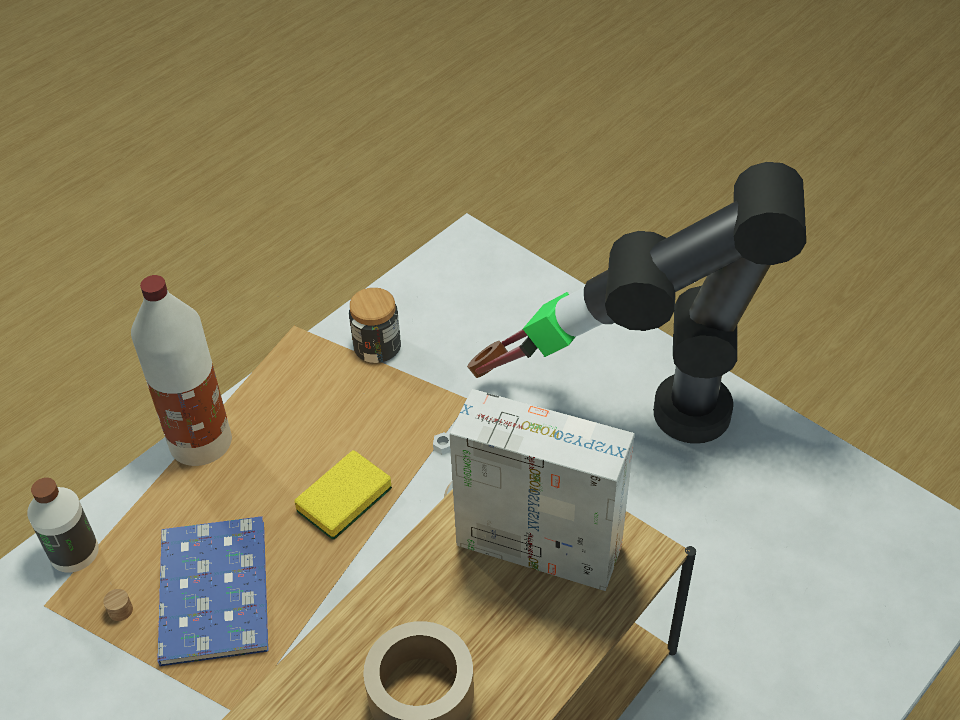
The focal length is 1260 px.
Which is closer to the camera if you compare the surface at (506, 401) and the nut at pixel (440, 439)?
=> surface at (506, 401)
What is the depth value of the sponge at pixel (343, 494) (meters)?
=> 1.67
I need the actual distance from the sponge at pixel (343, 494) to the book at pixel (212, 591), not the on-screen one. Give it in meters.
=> 0.21
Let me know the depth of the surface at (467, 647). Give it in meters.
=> 1.30
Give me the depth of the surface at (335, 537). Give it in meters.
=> 1.65
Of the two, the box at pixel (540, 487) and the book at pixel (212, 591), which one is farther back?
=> book
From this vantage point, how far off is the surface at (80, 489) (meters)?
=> 2.87
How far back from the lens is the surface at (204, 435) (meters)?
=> 1.70
